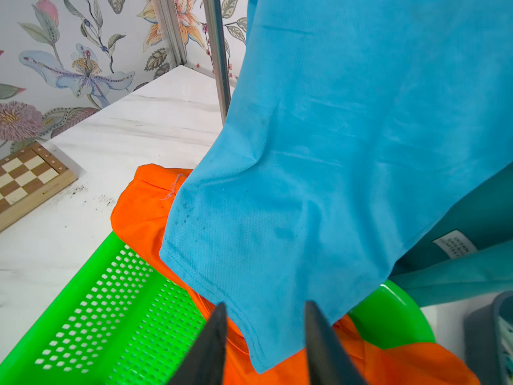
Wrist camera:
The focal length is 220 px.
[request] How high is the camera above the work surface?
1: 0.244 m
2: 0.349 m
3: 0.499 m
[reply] 2: 0.349 m
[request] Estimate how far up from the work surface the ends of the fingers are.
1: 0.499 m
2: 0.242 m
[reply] 2: 0.242 m
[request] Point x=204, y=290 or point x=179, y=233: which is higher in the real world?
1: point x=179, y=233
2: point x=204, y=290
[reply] 1: point x=179, y=233
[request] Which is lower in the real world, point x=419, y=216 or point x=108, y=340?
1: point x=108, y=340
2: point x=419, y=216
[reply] 1: point x=108, y=340
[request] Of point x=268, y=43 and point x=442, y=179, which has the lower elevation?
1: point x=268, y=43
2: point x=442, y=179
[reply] 2: point x=442, y=179
